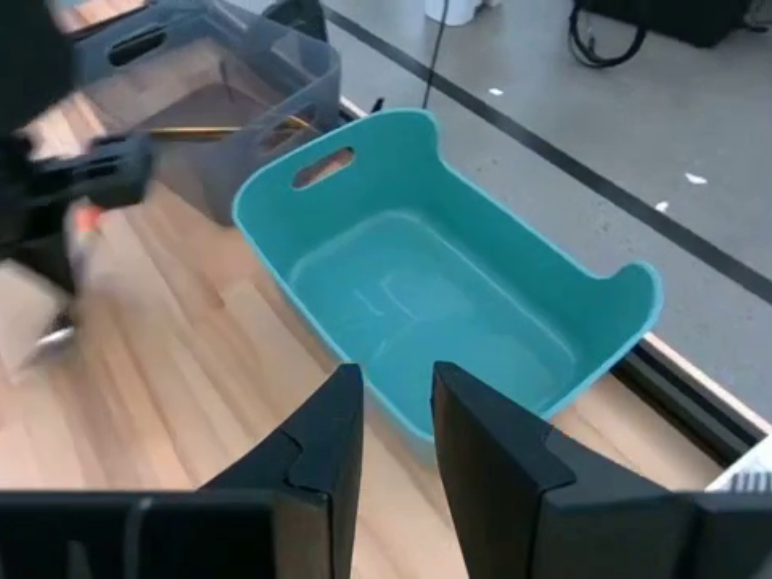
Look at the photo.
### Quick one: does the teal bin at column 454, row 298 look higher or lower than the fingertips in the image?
Higher

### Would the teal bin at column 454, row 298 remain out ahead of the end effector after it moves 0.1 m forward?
Yep

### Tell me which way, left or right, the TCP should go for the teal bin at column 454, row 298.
Right

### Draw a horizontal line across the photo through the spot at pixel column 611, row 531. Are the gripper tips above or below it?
Above

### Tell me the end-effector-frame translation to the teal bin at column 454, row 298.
Right: 0.054 m; down: 0.065 m; forward: 0.215 m

